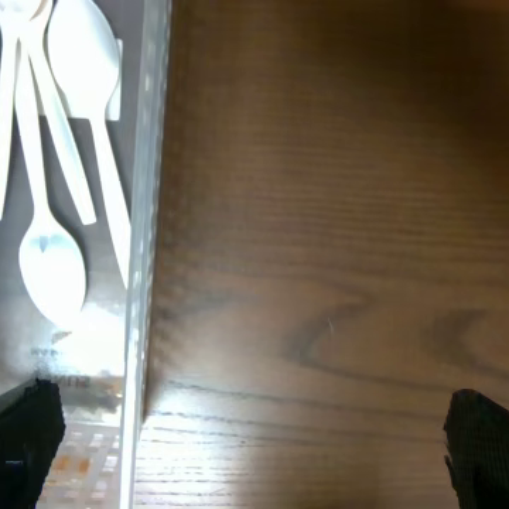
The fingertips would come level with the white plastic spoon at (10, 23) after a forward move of 20.0 cm.
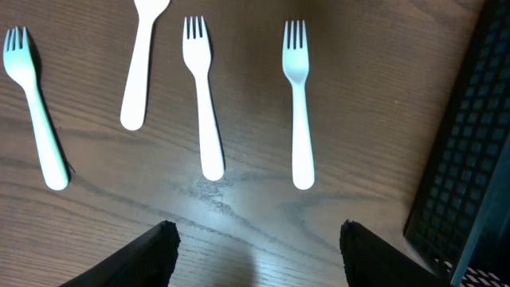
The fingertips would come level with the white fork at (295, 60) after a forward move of 18.5 cm.
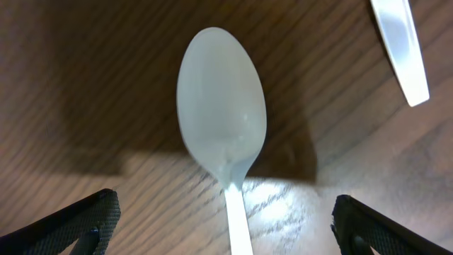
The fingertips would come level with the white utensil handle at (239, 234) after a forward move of 1.2 cm.
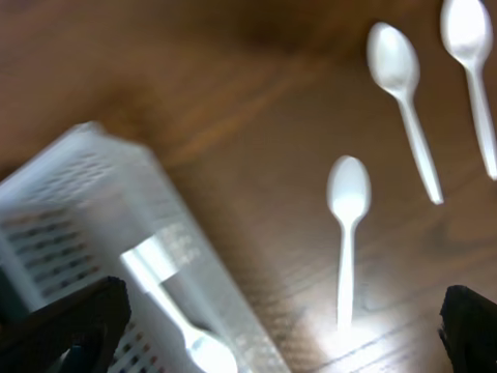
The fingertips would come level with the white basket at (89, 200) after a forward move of 23.2 cm.
